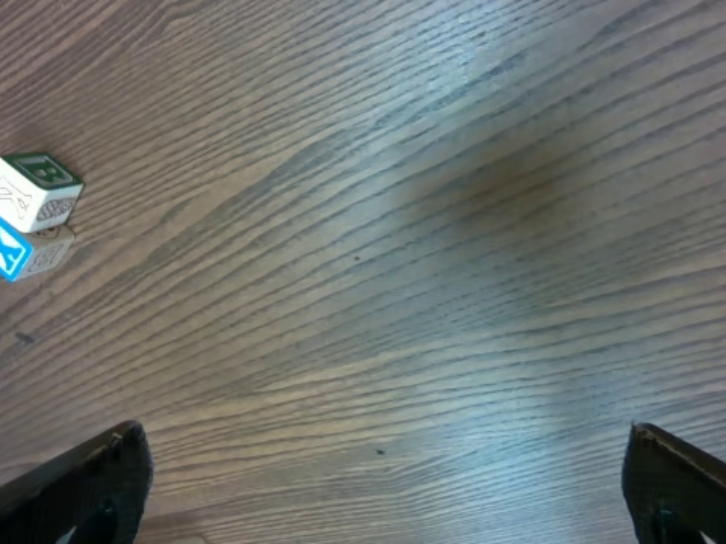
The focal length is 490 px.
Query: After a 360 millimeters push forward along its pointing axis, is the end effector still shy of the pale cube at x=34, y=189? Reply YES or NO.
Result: NO
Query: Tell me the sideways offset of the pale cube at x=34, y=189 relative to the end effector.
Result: left: 18.3 centimeters
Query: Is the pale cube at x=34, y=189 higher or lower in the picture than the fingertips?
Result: higher
